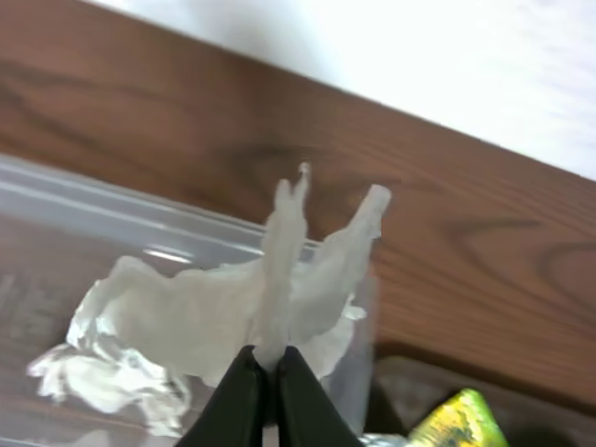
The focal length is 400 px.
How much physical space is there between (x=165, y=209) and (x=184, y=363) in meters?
0.120

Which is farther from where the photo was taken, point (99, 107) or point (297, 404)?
point (99, 107)

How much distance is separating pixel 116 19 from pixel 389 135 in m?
0.257

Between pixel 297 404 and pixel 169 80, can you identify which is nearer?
pixel 297 404

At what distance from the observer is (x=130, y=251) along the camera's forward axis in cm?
28.2

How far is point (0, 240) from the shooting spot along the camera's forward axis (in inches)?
10.17

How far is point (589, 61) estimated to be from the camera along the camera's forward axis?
30.4 centimetres

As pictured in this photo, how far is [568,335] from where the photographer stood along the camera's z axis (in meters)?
0.368

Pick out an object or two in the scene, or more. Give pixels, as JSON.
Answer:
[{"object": "crumpled white paper wad", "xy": [225, 298]}]

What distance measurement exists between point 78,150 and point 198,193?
9.4cm

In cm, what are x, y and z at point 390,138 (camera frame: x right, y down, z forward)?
(8.2, -7.6, 37.1)

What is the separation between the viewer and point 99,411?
247 millimetres

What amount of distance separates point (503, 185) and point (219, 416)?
394 millimetres

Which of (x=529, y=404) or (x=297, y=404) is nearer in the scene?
(x=297, y=404)

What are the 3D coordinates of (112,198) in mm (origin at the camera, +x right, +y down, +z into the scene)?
(-138, -19, 288)

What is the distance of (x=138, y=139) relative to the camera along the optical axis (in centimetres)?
30.6

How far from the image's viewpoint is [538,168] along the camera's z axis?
411 mm

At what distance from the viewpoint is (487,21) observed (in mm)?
289
